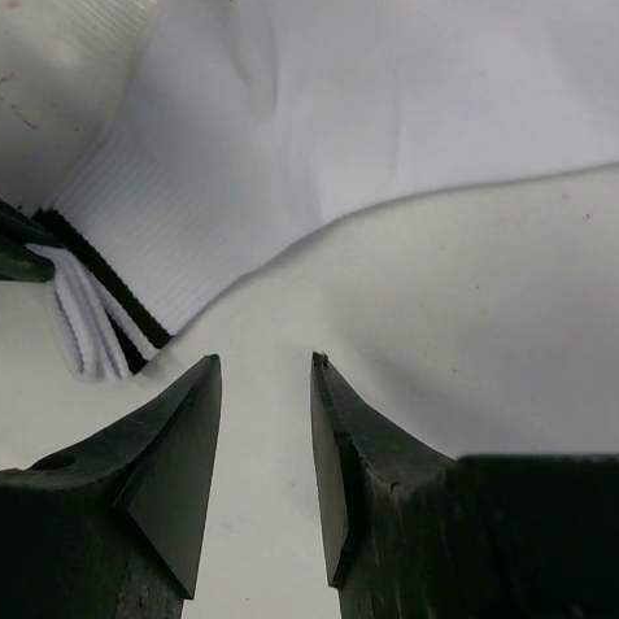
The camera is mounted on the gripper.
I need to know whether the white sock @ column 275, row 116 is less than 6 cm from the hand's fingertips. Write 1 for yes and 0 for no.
0
